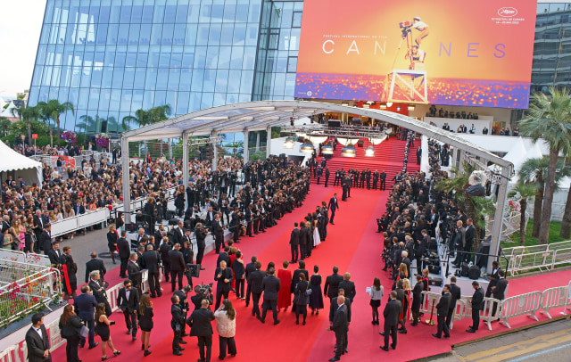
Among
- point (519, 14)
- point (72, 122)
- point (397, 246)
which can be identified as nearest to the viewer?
point (397, 246)

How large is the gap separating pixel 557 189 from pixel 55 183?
21.1 m

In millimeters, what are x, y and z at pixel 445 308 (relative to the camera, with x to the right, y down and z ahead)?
(3275, 2618, 8953)

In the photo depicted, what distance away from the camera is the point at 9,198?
16094 mm

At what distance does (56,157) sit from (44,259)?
66.9 ft

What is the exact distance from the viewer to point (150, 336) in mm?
8875

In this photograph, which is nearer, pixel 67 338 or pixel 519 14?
pixel 67 338

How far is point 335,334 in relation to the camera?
9102mm

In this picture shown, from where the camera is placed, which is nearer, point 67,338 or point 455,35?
point 67,338

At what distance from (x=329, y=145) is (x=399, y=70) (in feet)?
70.6

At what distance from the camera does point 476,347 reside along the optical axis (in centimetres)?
934

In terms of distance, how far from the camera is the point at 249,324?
944 cm

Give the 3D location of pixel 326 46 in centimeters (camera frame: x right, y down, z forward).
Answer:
(349, -1131, 3688)

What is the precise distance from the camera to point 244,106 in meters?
14.2

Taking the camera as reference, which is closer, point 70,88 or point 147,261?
point 147,261

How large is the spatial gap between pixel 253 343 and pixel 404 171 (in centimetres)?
2023

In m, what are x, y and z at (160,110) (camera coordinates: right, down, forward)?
(-10.93, -6.18, 38.16)

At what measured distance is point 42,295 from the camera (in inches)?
360

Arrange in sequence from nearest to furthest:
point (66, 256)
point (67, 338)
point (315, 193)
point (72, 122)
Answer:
point (67, 338) < point (66, 256) < point (315, 193) < point (72, 122)

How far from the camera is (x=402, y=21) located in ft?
116

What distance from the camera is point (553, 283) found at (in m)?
13.2

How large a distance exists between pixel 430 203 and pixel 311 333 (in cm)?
942

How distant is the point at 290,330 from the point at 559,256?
35.4 feet
